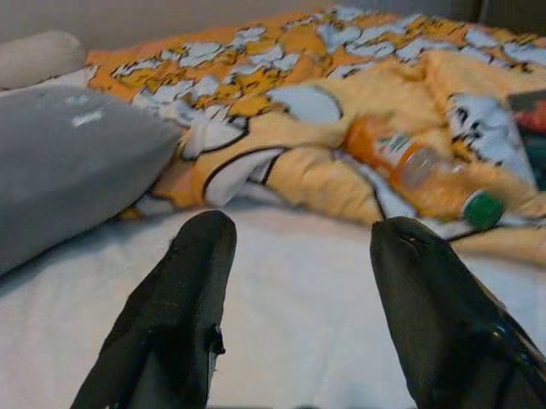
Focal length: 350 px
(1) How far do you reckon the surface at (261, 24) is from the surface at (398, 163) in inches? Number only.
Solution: 33.6
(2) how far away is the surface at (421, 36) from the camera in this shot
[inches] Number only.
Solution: 29.8
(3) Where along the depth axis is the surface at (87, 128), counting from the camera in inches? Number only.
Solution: 13.3
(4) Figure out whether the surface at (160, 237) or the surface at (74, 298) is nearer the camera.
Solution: surface at (74, 298)
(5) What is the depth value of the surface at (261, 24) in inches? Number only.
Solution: 39.9
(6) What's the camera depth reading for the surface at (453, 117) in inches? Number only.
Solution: 15.9
